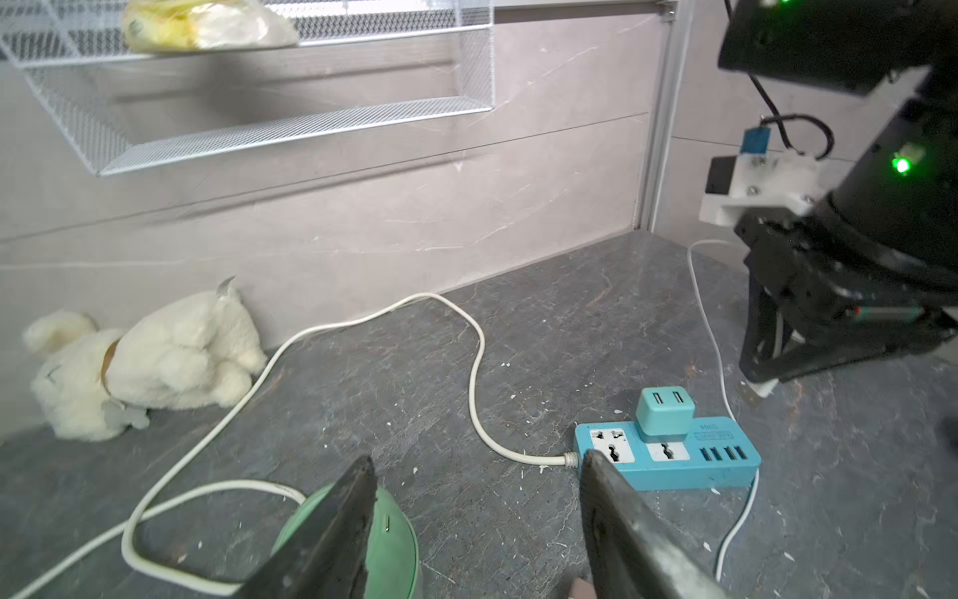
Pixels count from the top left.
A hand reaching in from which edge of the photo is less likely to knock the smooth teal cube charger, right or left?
Left
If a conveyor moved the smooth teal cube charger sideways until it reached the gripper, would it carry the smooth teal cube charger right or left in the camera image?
Left
